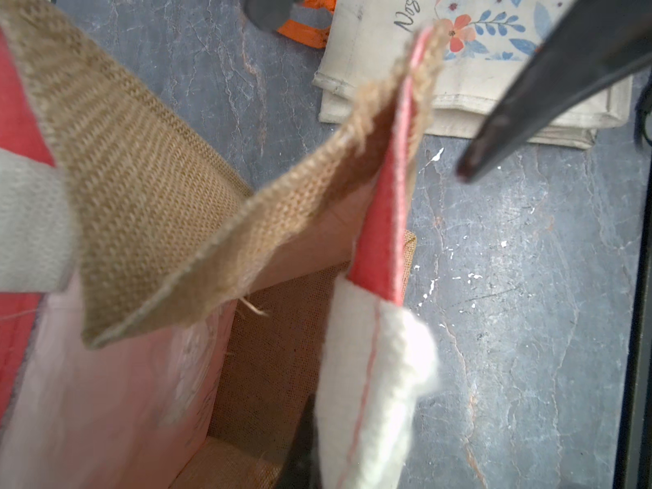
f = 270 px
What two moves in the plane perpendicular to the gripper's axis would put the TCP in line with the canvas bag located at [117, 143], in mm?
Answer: Left: 60 mm / up: 77 mm.
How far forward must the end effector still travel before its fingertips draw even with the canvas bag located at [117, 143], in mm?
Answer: Approximately 21 mm.
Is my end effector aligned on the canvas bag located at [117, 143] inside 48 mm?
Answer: no
